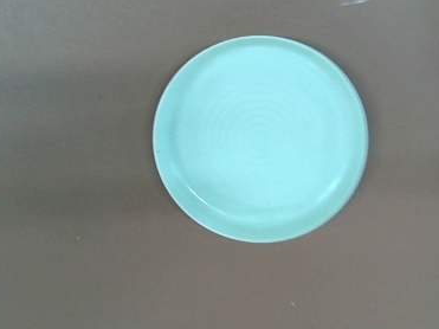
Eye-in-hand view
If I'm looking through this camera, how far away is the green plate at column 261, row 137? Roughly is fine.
41 centimetres.
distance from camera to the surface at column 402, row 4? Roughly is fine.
36 centimetres.
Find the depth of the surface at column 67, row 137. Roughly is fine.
42 centimetres.
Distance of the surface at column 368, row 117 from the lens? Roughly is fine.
39 centimetres.
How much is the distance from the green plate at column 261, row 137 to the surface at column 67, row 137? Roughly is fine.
17 centimetres.
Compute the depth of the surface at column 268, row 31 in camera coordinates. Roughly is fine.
38 centimetres.
